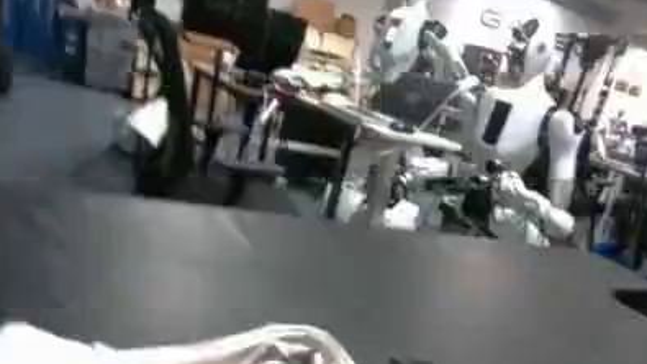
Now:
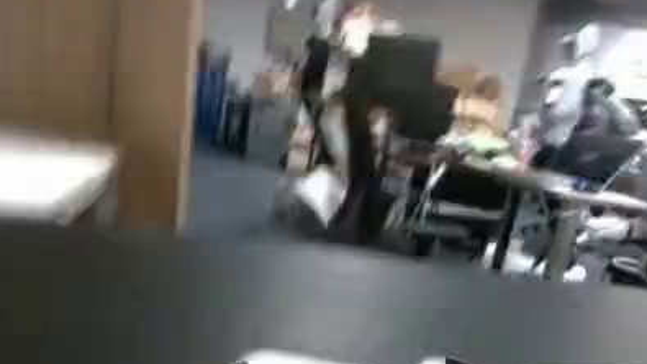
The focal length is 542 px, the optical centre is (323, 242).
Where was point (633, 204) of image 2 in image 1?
[443, 145]
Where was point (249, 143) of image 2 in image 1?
[89, 66]
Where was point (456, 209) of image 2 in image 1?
[301, 146]
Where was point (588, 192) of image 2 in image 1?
[406, 132]
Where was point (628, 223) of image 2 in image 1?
[447, 163]
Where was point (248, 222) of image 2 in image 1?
[79, 154]
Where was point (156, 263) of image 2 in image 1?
out of view
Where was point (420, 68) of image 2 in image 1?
out of view
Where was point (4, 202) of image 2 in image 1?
out of view
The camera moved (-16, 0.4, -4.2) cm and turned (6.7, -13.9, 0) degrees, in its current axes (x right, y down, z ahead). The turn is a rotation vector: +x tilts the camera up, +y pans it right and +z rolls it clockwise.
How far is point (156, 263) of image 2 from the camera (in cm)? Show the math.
Match in image 1: out of view, so can't triangulate
Depth ≈ 51.6 cm
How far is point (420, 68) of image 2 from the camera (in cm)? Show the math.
Match in image 1: out of view, so can't triangulate
Depth ≈ 233.5 cm
